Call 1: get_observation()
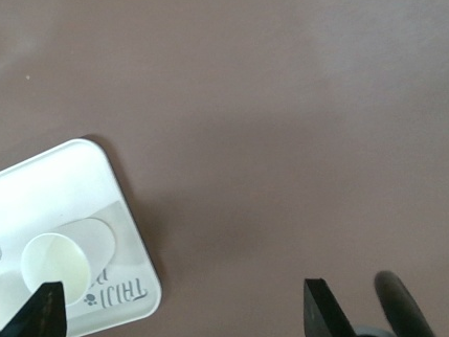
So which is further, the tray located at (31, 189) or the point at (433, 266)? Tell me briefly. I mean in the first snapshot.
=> That's the tray located at (31, 189).
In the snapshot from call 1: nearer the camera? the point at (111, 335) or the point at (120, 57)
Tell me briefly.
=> I'd say the point at (120, 57).
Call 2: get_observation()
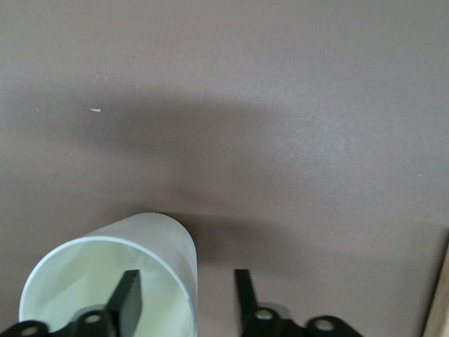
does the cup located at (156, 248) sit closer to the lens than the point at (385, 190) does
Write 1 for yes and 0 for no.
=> 1
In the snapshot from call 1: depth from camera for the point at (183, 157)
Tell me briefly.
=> It's roughly 17.4 inches from the lens.
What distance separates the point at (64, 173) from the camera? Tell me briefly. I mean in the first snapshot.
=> 18.4 inches or so.
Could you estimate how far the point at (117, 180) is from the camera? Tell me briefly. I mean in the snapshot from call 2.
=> I'd estimate 8.3 inches.
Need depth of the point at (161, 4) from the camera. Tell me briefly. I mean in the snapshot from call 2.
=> 7.8 inches from the camera.
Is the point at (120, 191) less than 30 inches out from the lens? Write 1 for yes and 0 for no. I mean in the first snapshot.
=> 1
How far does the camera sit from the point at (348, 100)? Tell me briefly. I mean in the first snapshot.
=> It's 15.8 inches away.
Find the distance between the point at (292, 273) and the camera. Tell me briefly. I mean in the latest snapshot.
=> Around 8.4 inches.
